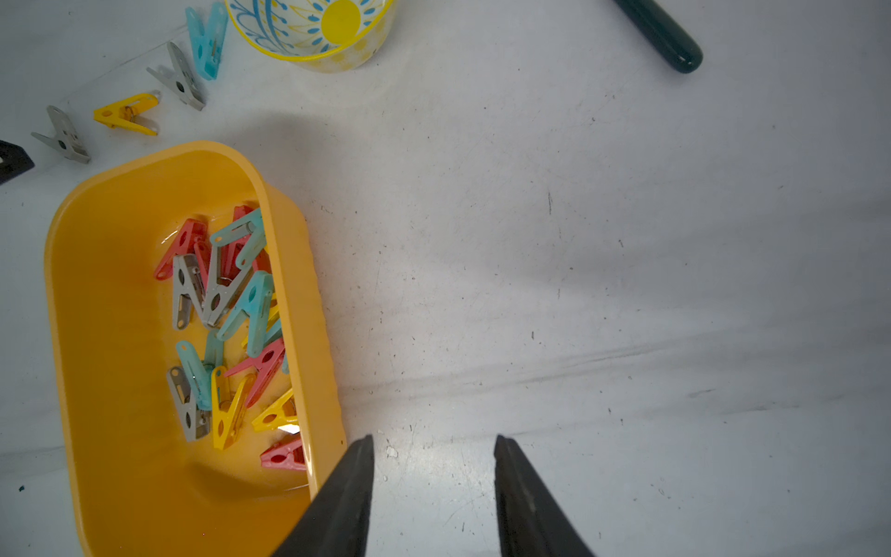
**Question:** Can you see if the red peg at pixel (x=193, y=230) is left of the fingertips? Return JSON.
**Answer:** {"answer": true}

**Question:** Measure the sideways offset of the red clothespin at pixel (x=283, y=457) from the jaws. Measure in cm. Return JSON. Positive means right.
**Answer:** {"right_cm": -11.5}

**Question:** distance from fingertips to the dark green handle? Measure in cm. Return JSON.
**Answer:** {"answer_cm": 26.6}

